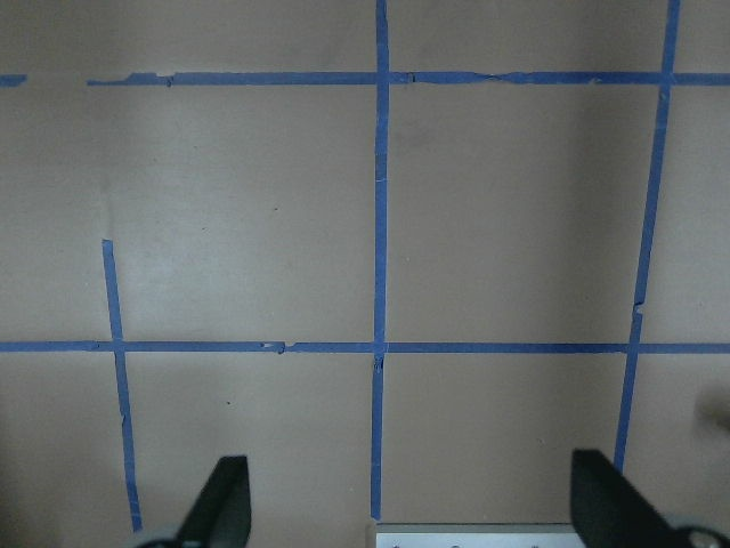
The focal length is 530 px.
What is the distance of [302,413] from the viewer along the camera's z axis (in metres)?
0.515

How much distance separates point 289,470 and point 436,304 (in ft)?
0.735

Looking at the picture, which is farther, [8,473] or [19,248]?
[8,473]

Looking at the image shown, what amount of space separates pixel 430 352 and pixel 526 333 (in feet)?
0.298

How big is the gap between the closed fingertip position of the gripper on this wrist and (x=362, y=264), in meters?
0.328

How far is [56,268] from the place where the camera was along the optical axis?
48.4cm

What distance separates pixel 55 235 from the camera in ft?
1.563

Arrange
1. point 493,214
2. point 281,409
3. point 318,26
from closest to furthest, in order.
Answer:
point 318,26 → point 493,214 → point 281,409

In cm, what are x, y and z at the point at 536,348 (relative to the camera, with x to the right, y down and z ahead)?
(15.9, 7.0, 49.8)

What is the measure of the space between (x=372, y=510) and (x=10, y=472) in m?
0.368

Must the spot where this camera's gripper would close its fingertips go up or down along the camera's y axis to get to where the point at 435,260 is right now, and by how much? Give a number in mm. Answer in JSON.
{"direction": "up", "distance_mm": 70}

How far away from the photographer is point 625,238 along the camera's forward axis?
0.474m

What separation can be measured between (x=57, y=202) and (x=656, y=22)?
533 mm

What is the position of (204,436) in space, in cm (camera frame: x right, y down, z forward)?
(-16.0, 16.0, 52.2)

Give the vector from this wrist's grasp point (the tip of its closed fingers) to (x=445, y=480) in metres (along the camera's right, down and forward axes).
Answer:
(0.066, 0.148, 0.371)

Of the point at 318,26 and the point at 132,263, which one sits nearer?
the point at 318,26

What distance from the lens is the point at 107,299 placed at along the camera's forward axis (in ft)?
1.607

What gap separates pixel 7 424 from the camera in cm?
52.0

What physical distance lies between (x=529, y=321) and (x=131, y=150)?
0.387 meters

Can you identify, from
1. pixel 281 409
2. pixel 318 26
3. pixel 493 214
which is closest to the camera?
pixel 318 26

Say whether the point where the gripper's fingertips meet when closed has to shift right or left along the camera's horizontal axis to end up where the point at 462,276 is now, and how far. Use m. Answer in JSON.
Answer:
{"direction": "right", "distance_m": 0.075}

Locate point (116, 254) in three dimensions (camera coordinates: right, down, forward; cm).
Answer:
(-22.7, -1.8, 48.0)

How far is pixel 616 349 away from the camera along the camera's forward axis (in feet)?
1.634

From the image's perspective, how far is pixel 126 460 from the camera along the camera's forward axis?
528 millimetres

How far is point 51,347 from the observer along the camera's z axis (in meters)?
0.501

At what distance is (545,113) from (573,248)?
0.121 m

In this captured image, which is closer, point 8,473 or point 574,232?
point 574,232
